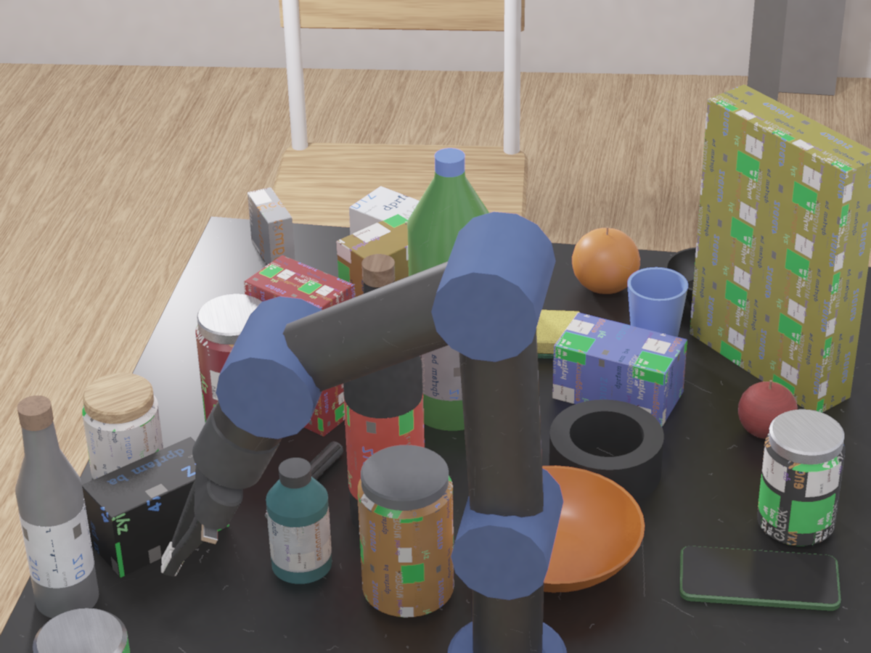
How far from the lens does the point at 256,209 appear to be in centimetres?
225.9

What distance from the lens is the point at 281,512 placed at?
1.768 meters

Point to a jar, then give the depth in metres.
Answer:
(801,477), 1.791 metres

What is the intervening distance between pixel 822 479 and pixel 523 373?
1.466ft

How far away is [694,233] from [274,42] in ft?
4.047

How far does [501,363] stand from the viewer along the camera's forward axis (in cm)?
146.6

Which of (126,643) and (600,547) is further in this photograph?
(600,547)

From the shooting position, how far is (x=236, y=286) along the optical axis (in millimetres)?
2240

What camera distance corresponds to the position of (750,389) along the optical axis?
1.972 m

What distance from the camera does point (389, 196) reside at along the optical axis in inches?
86.96

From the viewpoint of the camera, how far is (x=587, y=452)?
197.2 cm

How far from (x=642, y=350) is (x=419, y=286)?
23.06 inches

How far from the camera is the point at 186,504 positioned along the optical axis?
5.528 feet

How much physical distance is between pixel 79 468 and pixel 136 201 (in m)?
0.924

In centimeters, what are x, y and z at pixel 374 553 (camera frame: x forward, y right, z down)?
(173.4, -5.6, 20.9)

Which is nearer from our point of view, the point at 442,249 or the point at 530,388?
the point at 530,388

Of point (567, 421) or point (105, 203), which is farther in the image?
point (105, 203)

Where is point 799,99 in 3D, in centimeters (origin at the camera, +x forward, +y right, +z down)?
(446.1, 86.2, -53.7)
